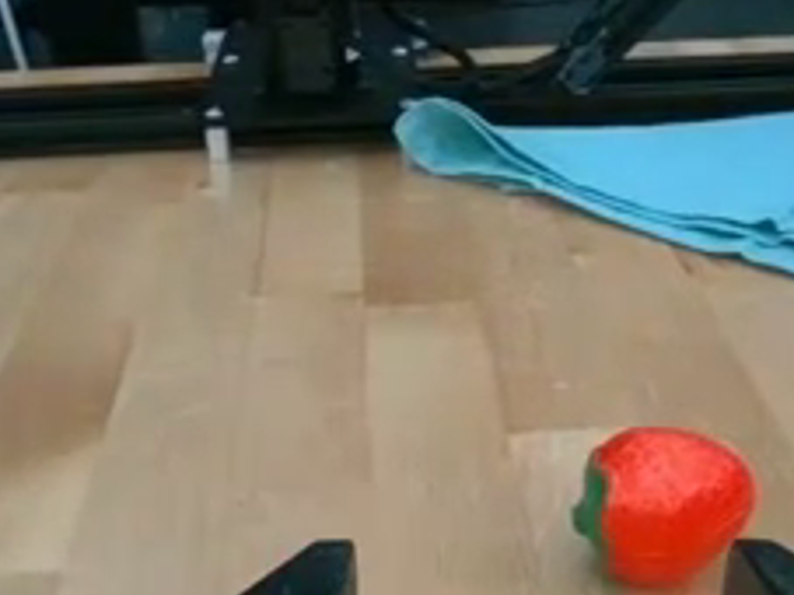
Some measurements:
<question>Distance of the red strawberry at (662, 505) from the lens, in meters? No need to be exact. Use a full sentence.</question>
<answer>Relative to the camera, the red strawberry at (662, 505) sits at a depth of 0.30 meters.</answer>
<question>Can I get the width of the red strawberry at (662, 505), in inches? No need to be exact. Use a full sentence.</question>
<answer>The width of the red strawberry at (662, 505) is 2 inches.</answer>
